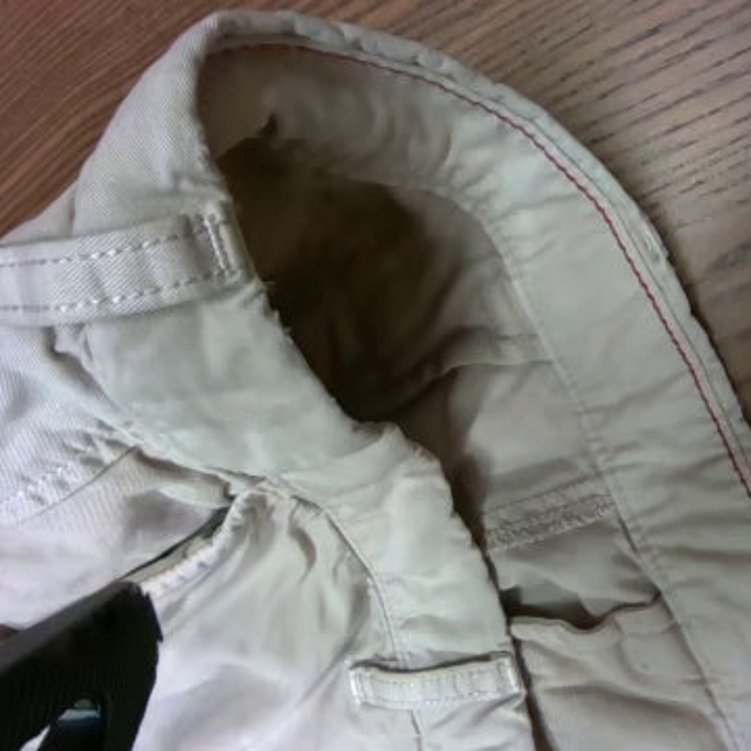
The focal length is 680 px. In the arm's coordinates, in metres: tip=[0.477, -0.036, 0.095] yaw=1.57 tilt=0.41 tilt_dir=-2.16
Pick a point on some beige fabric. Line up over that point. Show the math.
Beige fabric: pixel (489, 470)
Where the gripper would land: (587, 446)
Gap right in the image ~ -0.024 m
Gap up in the image ~ -0.007 m
Image right, in the arm's axes = (cos(yaw), sin(yaw)) = (cos(1.57), sin(1.57)) = (0.001, 1.000)
Image up, in the arm's axes = (-sin(yaw), cos(yaw)) = (-1.000, 0.001)
Move = gap right * image right + gap up * image up = -0.024 * (0.001, 1.000) + (-0.007) * (-1.000, 0.001) = (0.007, -0.024) m
New position = tip + move = (0.477, -0.036) + (0.007, -0.024) = (0.484, -0.060) m
Distance to move = sqrt(0.007**2 + (-0.024)**2) = 0.025 m
Lined up before moving (within 0.02 m)? 0.025 >= 0.02, so no
